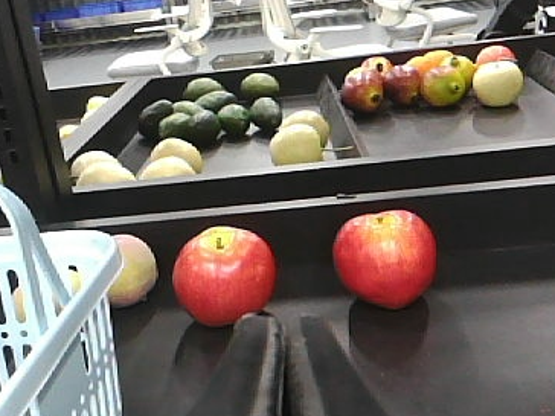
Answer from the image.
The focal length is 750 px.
Which would the camera see as farther away: the point at (535, 307) or the point at (488, 102)?
=> Looks like the point at (488, 102).
The point at (87, 168) is how far from the camera?
=> Its depth is about 991 mm.
Please determine whether the point at (397, 209) is closer to the camera than the point at (134, 84).
=> Yes
whats closer to the camera the point at (131, 86) or the point at (290, 339)
=> The point at (290, 339) is closer.
Could you tell me how far apart the point at (134, 84) and the point at (131, 86) really are?
=> roughly 14 mm
I want to know how far the point at (290, 339) is from the point at (488, 102).
=> Roughly 1271 mm in a straight line.
Any idea how far the point at (87, 168) is from the point at (397, 209)?
=> Close to 425 mm.
